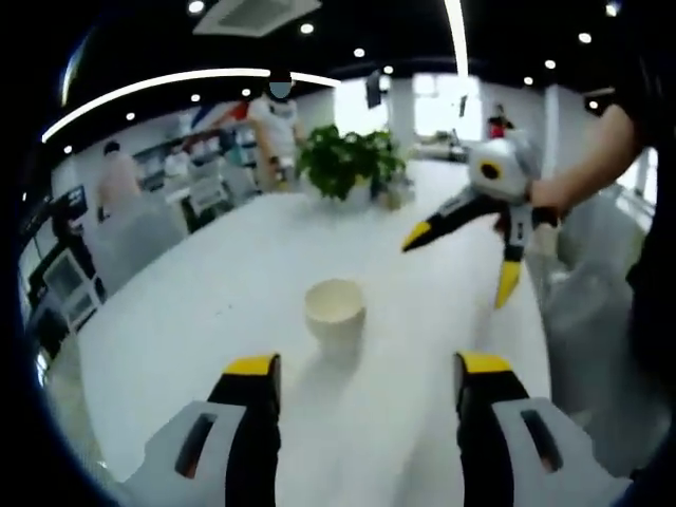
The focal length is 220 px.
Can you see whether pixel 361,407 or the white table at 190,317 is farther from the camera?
the white table at 190,317

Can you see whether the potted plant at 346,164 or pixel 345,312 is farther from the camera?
the potted plant at 346,164

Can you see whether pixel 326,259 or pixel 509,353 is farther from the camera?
pixel 326,259

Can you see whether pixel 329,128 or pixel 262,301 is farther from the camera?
pixel 329,128

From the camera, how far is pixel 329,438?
20.6 centimeters

